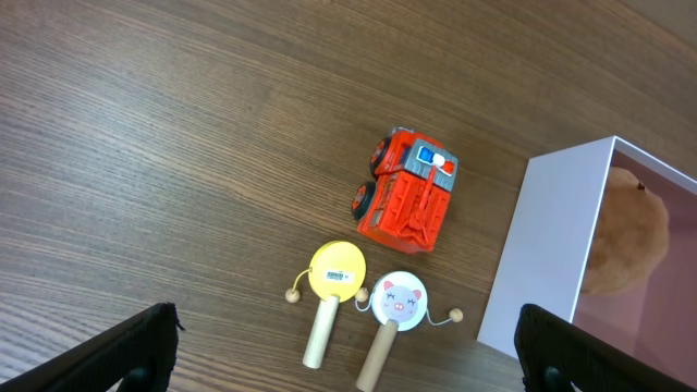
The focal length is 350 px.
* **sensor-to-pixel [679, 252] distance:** 37.8 cm
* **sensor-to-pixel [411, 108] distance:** 33.5 cm
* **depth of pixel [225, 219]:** 28.0 cm
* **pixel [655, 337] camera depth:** 37.4 cm
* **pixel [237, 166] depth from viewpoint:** 28.8 cm
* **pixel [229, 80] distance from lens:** 29.3 cm
